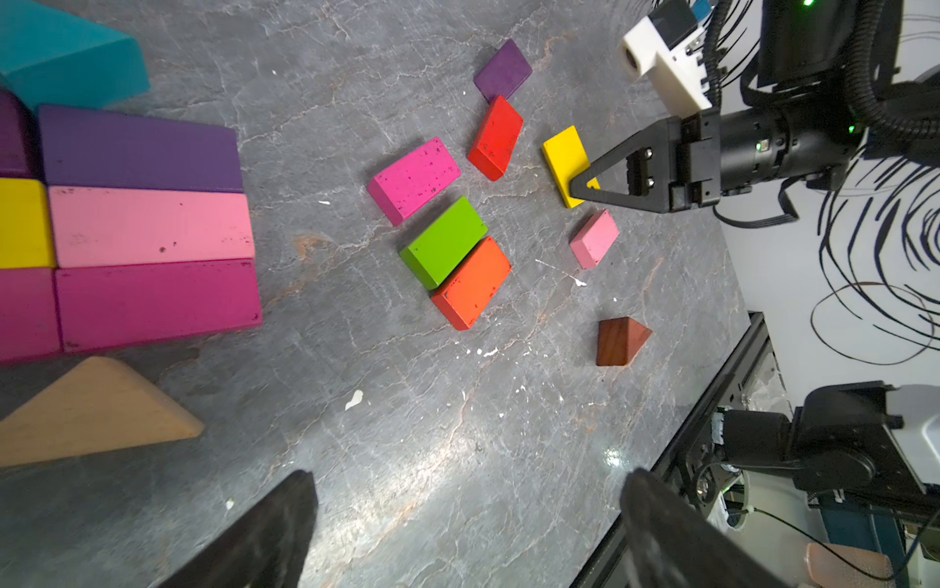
Query: Project the fingertip-to-green block at (442, 246) vector onto the approach axis: how long is it? Report lengths in cm. Use a full sentence.
Result: To be level with the green block at (442, 246), the gripper must still advance 13.8 centimetres.
Query: Is the green block at (442, 246) left or right of the gripper, and by how much? Report lengths in cm. Use a full sentence.
Result: Taken left-right from the claw, the green block at (442, 246) is located 1.5 centimetres left.
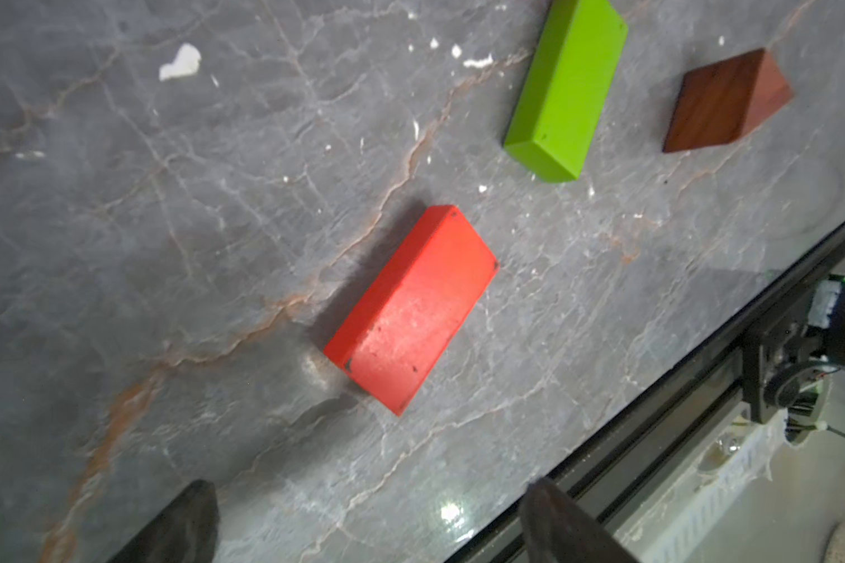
Query: Project the fingertip-to-green block at (585, 31) vector onto the approach axis: how long is it? Report lengths in cm. Use a full sentence.
Result: To be level with the green block at (585, 31), the gripper must still advance 9.8 centimetres.
Query: Is the green block at (585, 31) left or right of the gripper, and by how much? Report lengths in cm. Use a full sentence.
Result: Taken left-right from the claw, the green block at (585, 31) is located 8.0 centimetres right.
